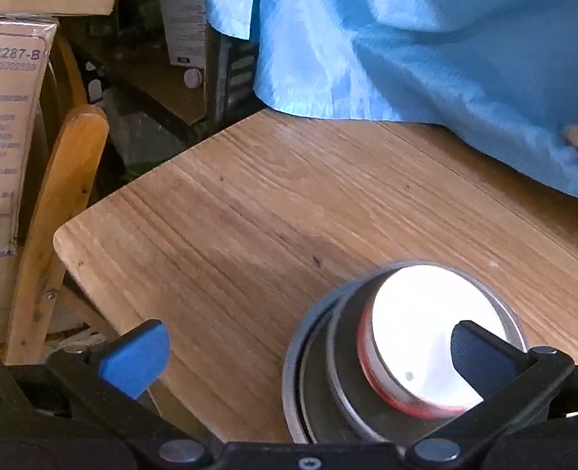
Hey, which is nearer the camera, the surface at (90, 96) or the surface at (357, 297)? surface at (357, 297)
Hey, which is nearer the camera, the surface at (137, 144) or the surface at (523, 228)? surface at (523, 228)
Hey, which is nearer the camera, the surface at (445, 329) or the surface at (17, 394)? surface at (17, 394)
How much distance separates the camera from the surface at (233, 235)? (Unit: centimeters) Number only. 35.1
